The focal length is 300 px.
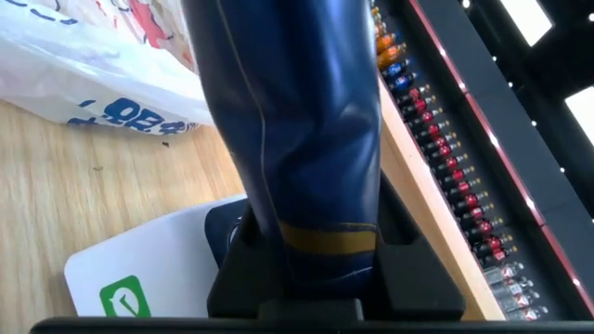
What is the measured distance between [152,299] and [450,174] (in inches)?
81.35

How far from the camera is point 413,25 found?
2.12 metres

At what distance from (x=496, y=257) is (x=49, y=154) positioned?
2160 mm

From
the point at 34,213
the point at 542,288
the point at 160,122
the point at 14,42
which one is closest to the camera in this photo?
the point at 14,42

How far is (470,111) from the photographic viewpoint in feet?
6.29

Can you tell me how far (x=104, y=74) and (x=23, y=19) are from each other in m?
0.03

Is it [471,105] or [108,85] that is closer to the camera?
[108,85]

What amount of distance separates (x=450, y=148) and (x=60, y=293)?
2.12 meters

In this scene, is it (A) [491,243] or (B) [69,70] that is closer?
(B) [69,70]

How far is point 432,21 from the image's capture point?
82.54 inches

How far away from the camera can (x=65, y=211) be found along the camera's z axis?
138mm

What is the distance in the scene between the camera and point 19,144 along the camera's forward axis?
0.13 m

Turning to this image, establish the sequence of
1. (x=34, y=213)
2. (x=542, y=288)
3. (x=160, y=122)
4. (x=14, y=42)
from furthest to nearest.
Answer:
(x=542, y=288) → (x=160, y=122) → (x=34, y=213) → (x=14, y=42)

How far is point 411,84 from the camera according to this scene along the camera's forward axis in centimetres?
204.4

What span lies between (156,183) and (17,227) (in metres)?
0.08

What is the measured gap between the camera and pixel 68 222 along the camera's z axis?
13.7 centimetres

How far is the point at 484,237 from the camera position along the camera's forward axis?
1819 mm

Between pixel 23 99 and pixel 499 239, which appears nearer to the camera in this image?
pixel 23 99

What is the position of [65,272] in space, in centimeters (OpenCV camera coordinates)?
(-9.1, 4.0, 11.9)

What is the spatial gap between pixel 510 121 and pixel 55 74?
2.35m

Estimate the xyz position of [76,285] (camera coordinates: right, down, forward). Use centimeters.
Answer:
(-8.4, 4.4, 11.6)

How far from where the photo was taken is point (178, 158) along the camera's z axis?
0.764 ft

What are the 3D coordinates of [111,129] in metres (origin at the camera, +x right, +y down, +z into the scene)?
(-0.113, -0.024, 0.185)
